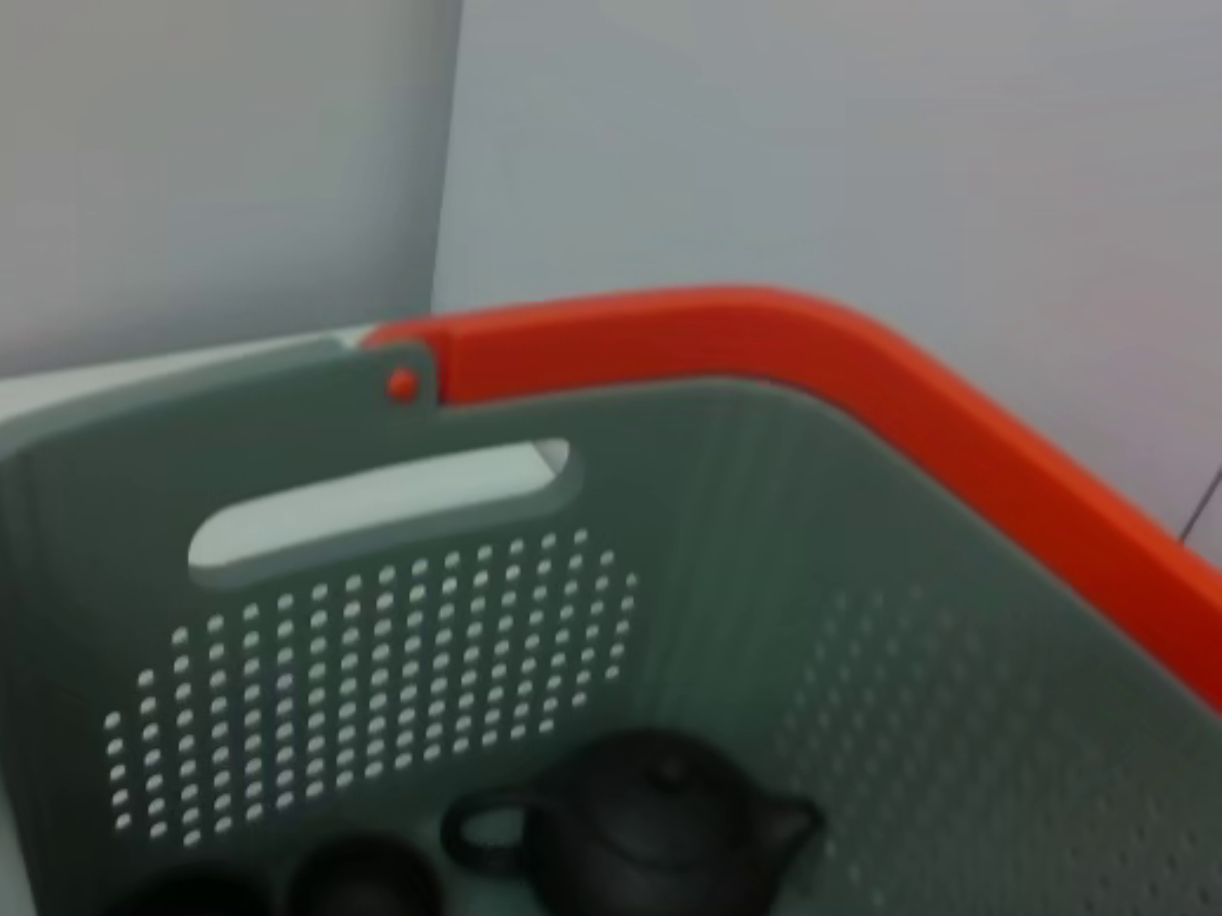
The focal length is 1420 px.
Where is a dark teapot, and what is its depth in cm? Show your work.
Position in the image: (648, 846)
Edges: (542, 775), (763, 914)
Apparent size = √((763 - 542)² + (914 - 775)²) = 261 px
Real size ≈ 7.9 cm
Distance = focal length × real size / apparent size = 1420 × 7.9 / 261 = 43.0 cm
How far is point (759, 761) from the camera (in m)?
0.462
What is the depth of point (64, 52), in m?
0.538
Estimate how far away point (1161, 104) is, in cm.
36.2
